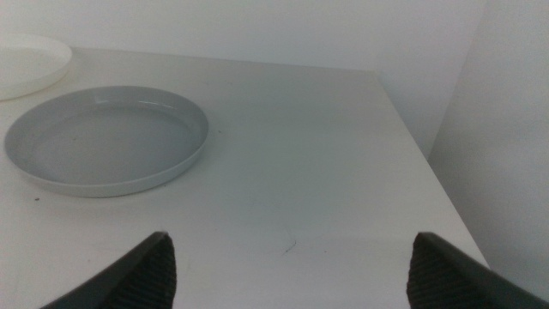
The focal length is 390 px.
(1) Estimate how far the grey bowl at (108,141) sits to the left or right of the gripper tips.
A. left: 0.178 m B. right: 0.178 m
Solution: A
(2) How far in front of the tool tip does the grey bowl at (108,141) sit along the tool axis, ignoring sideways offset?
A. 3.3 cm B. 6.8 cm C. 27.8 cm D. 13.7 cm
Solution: C
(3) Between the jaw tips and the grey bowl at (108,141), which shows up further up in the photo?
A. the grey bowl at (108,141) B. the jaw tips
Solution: A
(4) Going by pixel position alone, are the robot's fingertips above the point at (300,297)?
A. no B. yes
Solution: B
